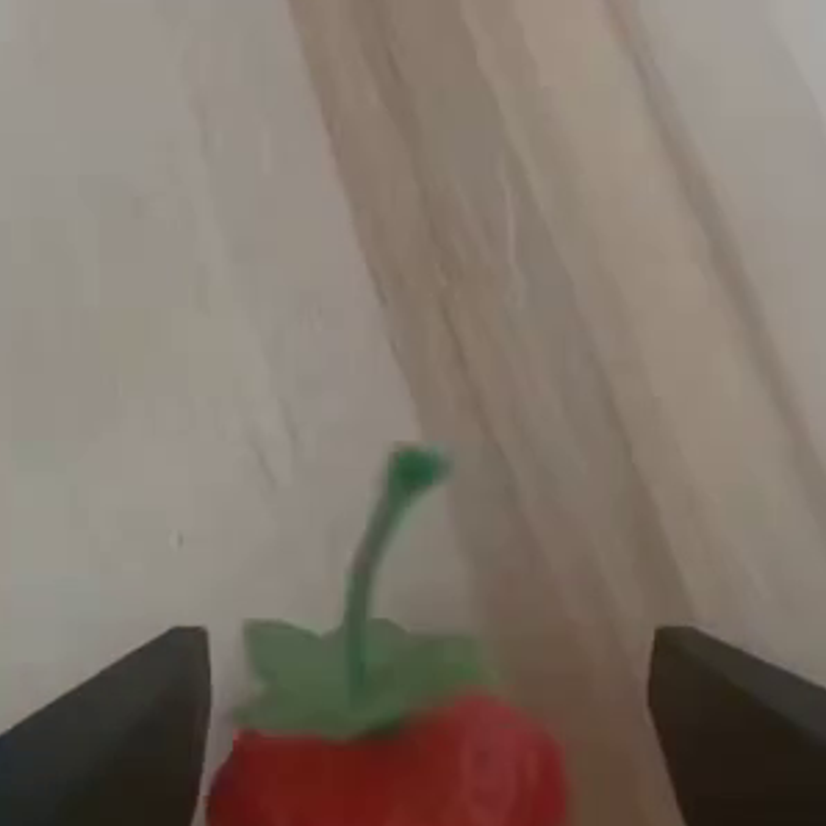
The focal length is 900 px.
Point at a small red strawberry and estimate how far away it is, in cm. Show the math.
Pixel: (381, 813)
Edges: (207, 808), (490, 696)
Span in pixels = √((490 − 207)² + (808 − 696)²) = 304 px
Physical span ≈ 3.3 cm
Distance = focal length × physical span / span in pixels = 900 × 3.3 / 304 = 9.8 cm
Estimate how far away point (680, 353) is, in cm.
13.6
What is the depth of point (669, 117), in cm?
14.4
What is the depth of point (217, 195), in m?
0.14
